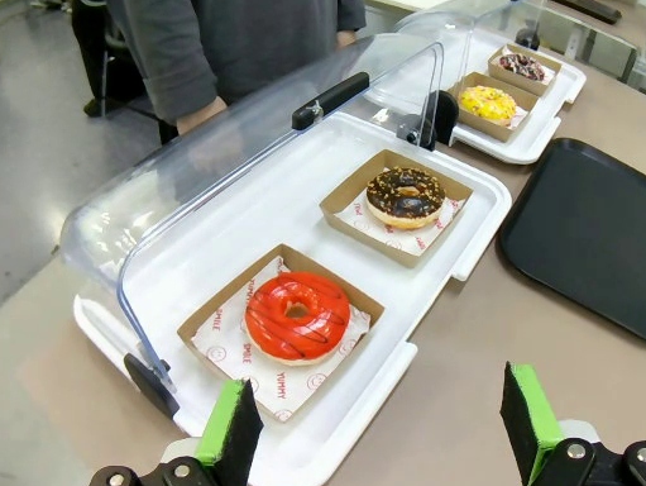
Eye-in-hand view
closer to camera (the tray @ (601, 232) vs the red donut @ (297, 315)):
red donut
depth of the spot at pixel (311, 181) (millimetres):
574
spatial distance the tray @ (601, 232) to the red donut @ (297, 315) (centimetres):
43
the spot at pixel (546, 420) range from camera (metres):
0.10
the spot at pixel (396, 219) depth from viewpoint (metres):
0.50
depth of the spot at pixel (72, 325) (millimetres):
432
